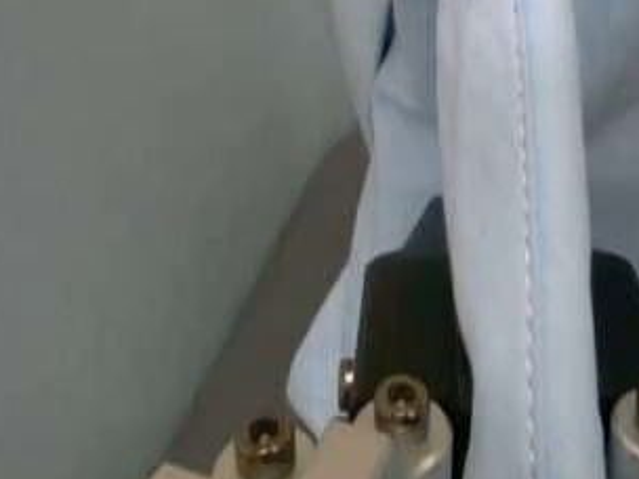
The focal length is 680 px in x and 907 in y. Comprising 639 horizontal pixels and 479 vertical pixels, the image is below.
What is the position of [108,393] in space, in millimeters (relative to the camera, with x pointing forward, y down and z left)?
(641, 104, 187)

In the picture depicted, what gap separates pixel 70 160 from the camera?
0.58 m

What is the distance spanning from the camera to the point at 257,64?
2.538 feet

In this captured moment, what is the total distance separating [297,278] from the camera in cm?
78.7

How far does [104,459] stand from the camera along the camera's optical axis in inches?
25.32

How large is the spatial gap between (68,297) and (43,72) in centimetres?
13.8

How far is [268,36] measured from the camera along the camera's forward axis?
30.80 inches

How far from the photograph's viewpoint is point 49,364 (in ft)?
1.93

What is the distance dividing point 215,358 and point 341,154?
0.27m

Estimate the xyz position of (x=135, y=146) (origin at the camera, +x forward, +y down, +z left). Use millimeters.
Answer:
(643, -63, 163)

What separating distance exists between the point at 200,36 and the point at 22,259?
241 mm

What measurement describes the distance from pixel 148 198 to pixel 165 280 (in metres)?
0.07

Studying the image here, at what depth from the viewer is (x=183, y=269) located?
70.9 cm

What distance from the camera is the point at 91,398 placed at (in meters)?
0.63

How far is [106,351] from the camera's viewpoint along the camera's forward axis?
63.4 cm

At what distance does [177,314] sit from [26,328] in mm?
164

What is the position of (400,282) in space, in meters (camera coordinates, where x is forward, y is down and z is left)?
(0.119, 0.006, -0.015)

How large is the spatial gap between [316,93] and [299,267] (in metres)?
0.18
